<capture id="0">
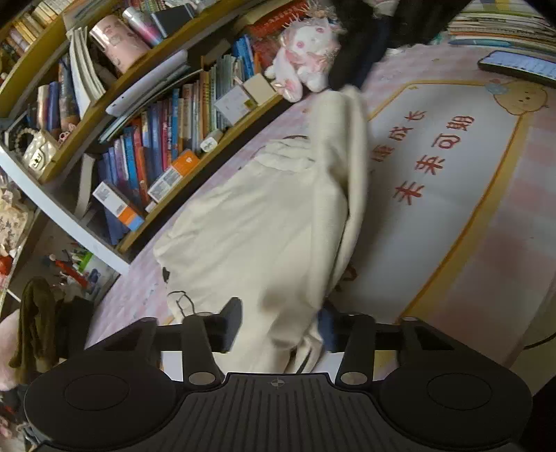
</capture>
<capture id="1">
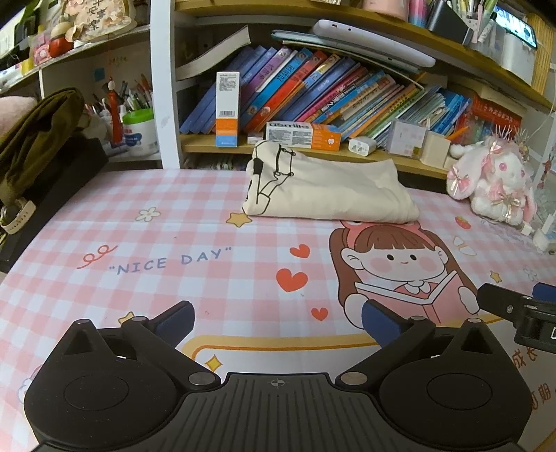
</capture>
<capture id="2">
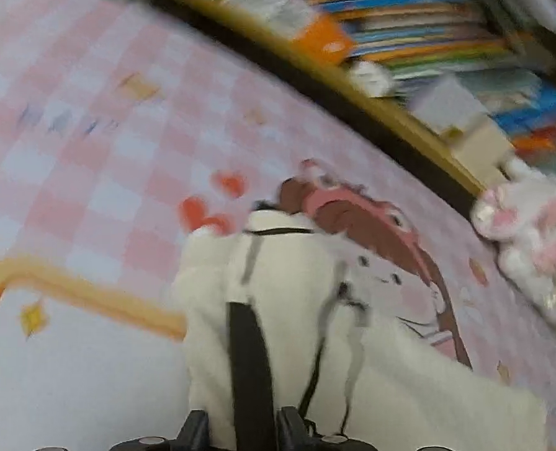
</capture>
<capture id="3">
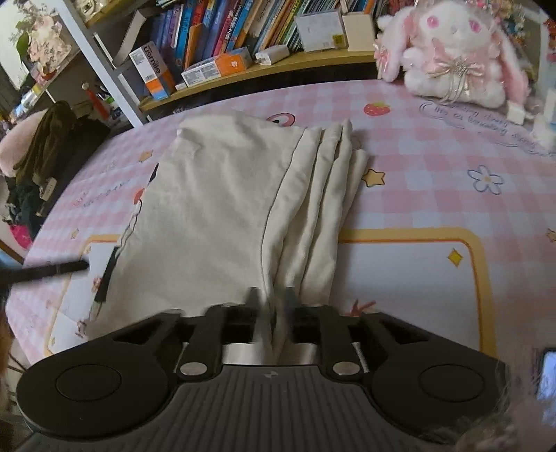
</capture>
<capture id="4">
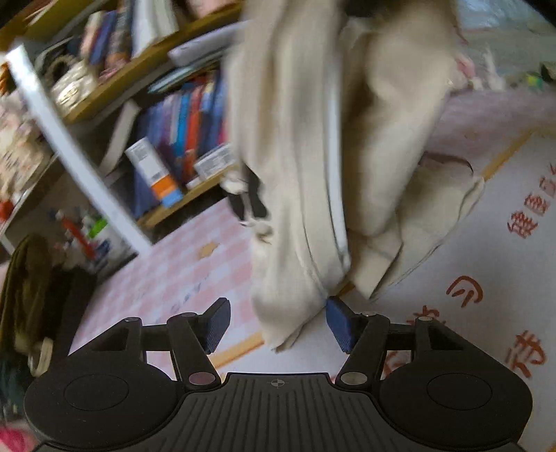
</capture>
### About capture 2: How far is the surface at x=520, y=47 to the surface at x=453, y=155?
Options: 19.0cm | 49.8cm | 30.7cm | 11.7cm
19.0cm

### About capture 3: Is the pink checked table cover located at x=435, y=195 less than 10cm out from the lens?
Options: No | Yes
No

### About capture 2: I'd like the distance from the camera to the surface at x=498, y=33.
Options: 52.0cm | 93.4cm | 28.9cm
52.0cm

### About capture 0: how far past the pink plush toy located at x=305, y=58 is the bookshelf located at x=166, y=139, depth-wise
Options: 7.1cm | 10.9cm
10.9cm

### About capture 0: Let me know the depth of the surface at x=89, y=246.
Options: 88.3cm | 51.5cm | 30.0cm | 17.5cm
51.5cm

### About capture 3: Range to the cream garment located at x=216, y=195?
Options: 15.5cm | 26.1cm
26.1cm

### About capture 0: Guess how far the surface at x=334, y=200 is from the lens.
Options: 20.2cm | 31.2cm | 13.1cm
13.1cm

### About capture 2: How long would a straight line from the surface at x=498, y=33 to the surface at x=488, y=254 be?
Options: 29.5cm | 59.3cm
29.5cm

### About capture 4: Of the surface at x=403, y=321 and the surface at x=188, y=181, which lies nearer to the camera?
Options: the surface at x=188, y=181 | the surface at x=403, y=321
the surface at x=403, y=321

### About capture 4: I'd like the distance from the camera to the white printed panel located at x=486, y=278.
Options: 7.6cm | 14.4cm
14.4cm

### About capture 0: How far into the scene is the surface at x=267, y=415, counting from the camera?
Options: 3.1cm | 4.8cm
4.8cm

